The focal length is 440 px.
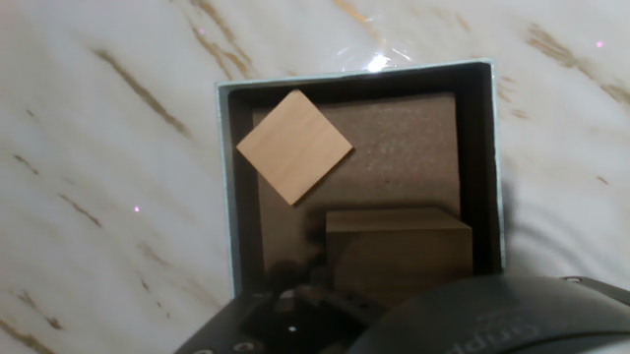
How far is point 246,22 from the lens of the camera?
0.861 ft

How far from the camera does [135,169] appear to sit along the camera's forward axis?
273 millimetres

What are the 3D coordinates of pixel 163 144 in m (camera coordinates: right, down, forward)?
(-0.095, -0.021, 0.271)

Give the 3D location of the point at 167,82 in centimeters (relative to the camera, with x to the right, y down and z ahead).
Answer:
(-9.2, -5.8, 26.8)

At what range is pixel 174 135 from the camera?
27.0cm

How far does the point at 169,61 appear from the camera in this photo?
267 mm

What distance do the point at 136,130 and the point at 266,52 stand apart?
0.09 meters

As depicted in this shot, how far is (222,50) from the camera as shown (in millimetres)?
264

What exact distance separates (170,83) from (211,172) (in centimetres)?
5.9

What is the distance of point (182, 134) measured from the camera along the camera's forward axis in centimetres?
26.9

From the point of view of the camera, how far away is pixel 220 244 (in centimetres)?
27.2

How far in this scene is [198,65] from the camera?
266mm

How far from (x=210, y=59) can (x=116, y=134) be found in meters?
0.07

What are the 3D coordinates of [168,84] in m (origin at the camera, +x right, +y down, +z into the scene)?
(-0.091, -0.057, 0.268)

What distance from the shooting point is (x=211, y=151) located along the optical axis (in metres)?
0.27
